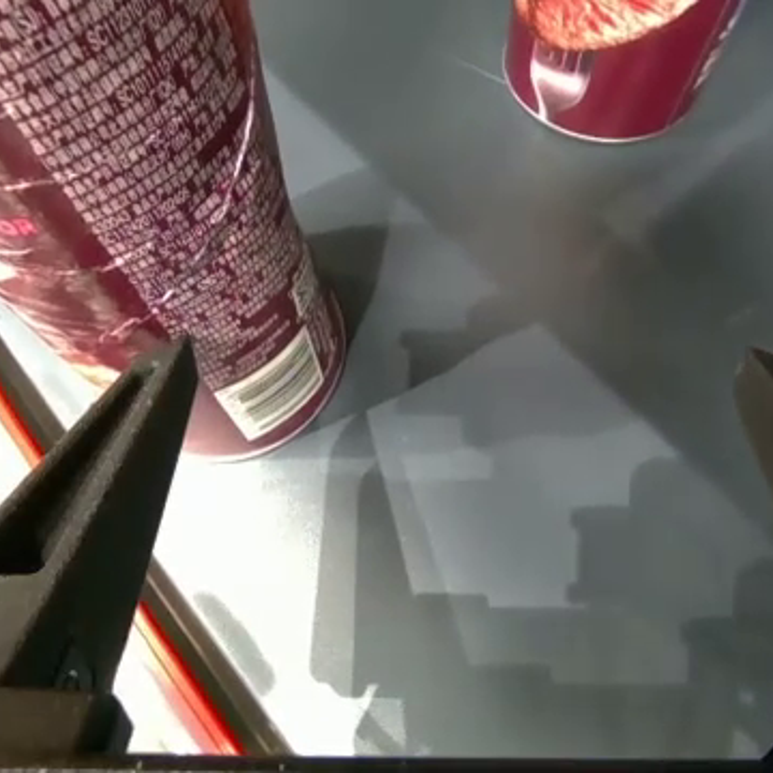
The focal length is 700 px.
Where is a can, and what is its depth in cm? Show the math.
Pixel: (606, 56)
Edges: (505, 70), (709, 70)
Apparent size = 709 - 505 = 204 px
Real size ≈ 6.3 cm
Distance from the camera = focal length · real size / apparent size = 700 · 6.3 / 204 = 21.6 cm
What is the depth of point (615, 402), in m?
0.196
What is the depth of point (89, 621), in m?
0.080
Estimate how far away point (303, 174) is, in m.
0.235
